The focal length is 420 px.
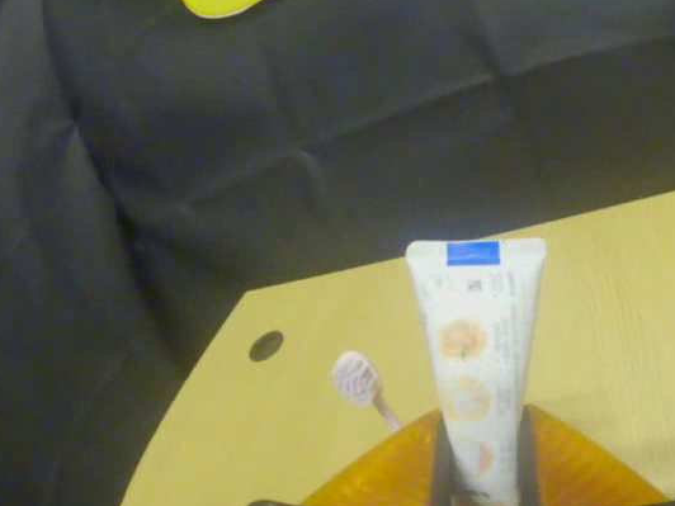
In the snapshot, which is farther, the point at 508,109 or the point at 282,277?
the point at 282,277

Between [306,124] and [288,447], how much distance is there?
1.473ft

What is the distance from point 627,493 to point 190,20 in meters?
0.73

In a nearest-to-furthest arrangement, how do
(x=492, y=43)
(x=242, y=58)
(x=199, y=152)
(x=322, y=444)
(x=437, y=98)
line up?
(x=322, y=444)
(x=492, y=43)
(x=437, y=98)
(x=242, y=58)
(x=199, y=152)

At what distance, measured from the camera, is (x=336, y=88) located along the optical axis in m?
0.50

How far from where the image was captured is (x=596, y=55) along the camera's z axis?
0.34 m

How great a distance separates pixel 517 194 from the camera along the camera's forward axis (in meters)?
0.48

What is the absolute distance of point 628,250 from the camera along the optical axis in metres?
0.29

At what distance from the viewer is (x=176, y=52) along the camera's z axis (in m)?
0.57

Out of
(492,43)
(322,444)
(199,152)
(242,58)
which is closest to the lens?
(322,444)

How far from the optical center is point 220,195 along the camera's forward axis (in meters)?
0.70

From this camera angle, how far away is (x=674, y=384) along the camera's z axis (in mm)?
164

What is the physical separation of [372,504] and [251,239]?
67.1cm

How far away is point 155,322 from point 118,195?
299 millimetres

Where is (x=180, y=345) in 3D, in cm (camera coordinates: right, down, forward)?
(-34.8, 21.1, 83.2)

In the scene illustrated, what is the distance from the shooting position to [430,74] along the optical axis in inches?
17.34

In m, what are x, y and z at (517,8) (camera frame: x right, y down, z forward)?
(0.166, -0.304, 0.348)

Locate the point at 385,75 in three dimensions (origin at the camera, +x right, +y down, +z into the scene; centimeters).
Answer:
(4.4, -24.4, 46.7)

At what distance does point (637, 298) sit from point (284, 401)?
0.30 metres

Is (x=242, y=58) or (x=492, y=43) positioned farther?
(x=242, y=58)

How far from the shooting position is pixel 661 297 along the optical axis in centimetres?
22.6

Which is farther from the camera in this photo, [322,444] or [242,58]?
[242,58]

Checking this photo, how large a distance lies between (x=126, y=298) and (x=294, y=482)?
696mm
